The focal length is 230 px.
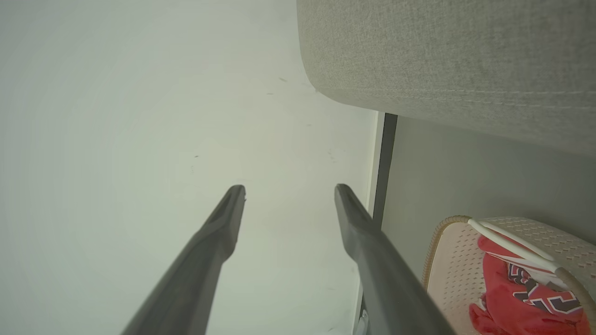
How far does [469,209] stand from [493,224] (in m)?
0.182

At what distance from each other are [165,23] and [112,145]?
311 mm

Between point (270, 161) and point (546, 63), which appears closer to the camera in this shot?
point (546, 63)

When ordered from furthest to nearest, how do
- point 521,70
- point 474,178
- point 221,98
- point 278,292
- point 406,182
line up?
point 278,292, point 406,182, point 221,98, point 474,178, point 521,70

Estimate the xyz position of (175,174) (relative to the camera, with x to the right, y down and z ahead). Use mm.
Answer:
(-322, 22, 602)

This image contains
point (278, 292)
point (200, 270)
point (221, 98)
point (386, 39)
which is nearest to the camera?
point (200, 270)

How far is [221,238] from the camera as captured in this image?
8.1cm

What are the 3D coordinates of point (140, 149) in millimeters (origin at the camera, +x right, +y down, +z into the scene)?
(-388, -43, 559)

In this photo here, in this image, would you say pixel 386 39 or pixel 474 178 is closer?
pixel 386 39

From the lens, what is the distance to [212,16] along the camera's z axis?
48.3cm

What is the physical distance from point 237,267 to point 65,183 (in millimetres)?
531

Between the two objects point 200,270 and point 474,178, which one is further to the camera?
point 474,178

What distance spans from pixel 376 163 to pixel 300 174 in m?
0.236

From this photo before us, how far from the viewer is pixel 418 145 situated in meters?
0.598

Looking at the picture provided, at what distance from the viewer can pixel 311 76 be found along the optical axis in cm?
39.3

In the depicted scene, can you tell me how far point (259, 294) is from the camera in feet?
2.724

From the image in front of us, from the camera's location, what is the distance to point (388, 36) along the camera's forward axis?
0.158 metres

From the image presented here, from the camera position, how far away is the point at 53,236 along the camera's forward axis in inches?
23.01

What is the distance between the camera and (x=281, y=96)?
0.574 meters

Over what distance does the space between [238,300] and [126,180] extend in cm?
56.3

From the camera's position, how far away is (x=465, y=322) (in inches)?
16.99

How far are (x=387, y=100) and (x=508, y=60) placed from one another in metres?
0.122

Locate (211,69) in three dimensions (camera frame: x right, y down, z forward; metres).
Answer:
(-0.197, -0.226, 0.522)
